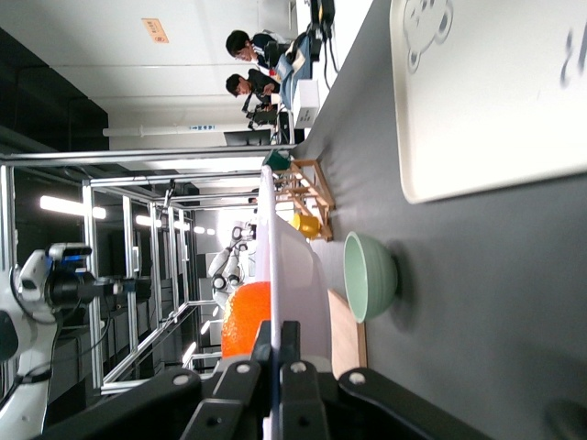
- Of pixel (8, 311) and pixel (322, 394), which one is farther from the camera?
= pixel (8, 311)
